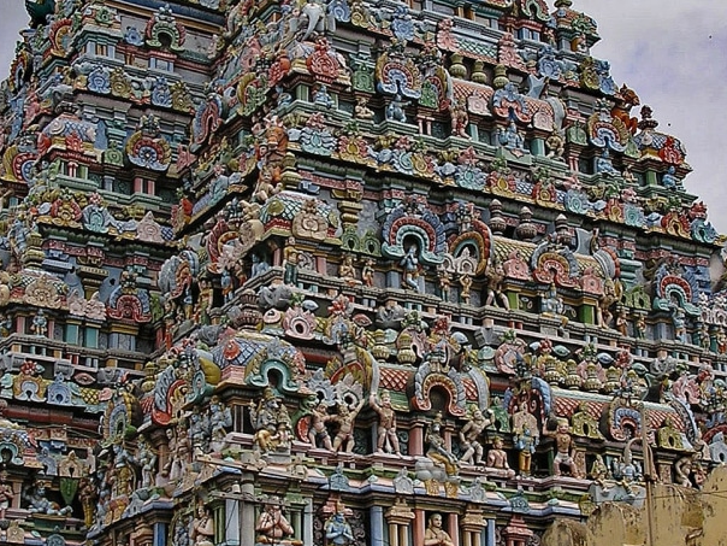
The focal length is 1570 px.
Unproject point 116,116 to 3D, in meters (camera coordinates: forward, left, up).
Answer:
(32.60, 5.16, 3.27)

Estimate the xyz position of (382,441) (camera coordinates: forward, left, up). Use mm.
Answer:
(23942, -283, -2567)

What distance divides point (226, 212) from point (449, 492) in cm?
684

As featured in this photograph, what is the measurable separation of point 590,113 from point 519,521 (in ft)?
32.8

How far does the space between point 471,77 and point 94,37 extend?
27.6 ft

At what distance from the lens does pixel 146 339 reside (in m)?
29.9

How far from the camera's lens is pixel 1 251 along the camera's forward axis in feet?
104

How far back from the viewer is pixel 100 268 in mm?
30475

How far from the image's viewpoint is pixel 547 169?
2965 centimetres

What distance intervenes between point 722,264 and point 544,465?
24.7ft

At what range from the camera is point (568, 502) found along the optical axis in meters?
25.2

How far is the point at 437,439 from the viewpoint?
80.0 feet

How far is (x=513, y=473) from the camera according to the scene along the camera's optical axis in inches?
985

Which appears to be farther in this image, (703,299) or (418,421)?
(703,299)

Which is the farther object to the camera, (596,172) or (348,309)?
(596,172)

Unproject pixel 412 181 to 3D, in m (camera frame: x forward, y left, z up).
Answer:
(27.75, -0.86, 1.61)

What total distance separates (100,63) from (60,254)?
195 inches

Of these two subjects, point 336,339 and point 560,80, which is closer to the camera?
point 336,339

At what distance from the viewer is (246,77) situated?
1164 inches

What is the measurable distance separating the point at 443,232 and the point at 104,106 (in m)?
8.86

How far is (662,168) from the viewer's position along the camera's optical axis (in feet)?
104
